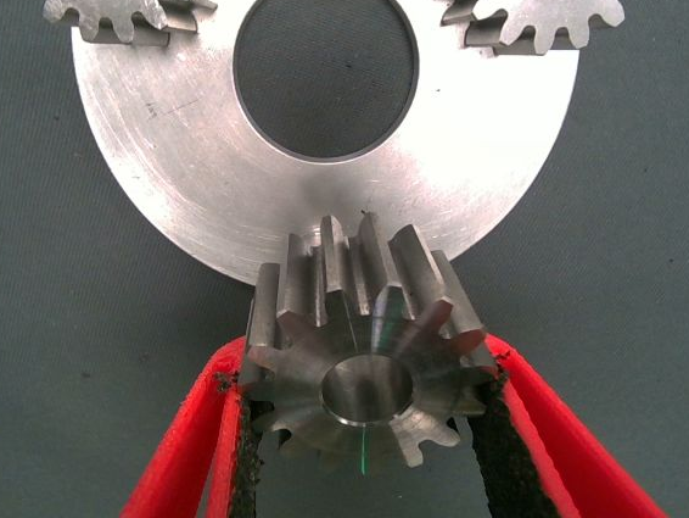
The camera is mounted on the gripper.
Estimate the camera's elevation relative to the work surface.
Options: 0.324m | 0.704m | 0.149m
0.149m
